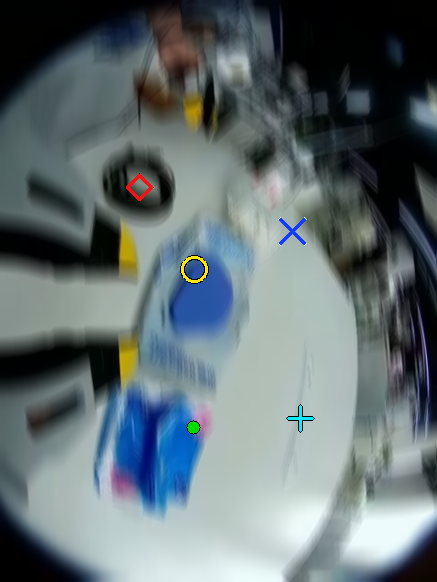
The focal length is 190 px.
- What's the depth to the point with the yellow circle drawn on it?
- I'd estimate 22.5 centimetres.
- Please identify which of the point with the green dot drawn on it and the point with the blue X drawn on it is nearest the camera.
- The point with the green dot drawn on it is closer to the camera.
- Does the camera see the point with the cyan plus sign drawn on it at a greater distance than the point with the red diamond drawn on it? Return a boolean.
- True
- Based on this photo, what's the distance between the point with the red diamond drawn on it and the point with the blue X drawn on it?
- Approximately 44.0 centimetres.
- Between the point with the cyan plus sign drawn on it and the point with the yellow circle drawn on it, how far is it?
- Best guess: 34.2 centimetres.
